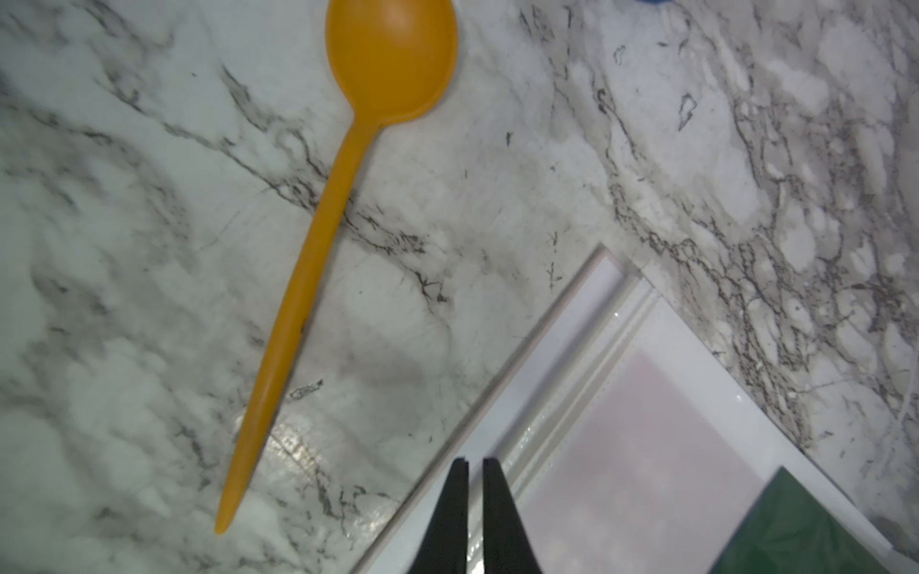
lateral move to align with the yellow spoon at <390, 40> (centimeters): 2.5 to the left
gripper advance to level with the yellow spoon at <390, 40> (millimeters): 62
